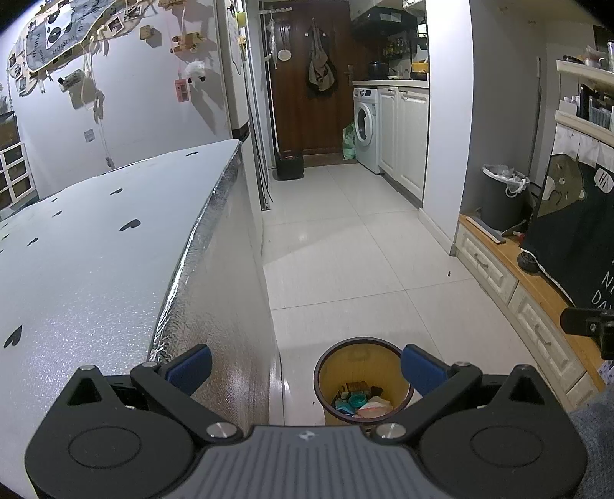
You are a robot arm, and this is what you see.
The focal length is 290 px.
**Question:** In this image, which is closer: the surface at [294, 289] or the surface at [426, 406]?
**Answer:** the surface at [426, 406]

**Question:** Estimate how far from the lens the surface at [342, 107] is. (Unit: m) A rough figure will do.
**Answer:** 2.7 m

**Question:** Is the gap between the camera and the surface at [546, 341] smaller than 2 m? True or false?
**Answer:** true

**Question:** Could you estimate how far the surface at [494, 68] is from the camera? (Unit: m) A rough figure will do.
**Answer:** 0.8 m

**Question:** Verify: the surface at [269, 66] has smaller depth from the camera than the surface at [418, 279]. True or false?
**Answer:** false

**Question:** What's the spatial distance between the surface at [546, 341] and the surface at [418, 279]? (Unit: m) A rough figure will do.
**Answer:** 0.7 m

**Question:** The surface at [342, 107] to the surface at [269, 66], how far? (Unit: m) A rough figure will do.
**Answer:** 0.9 m

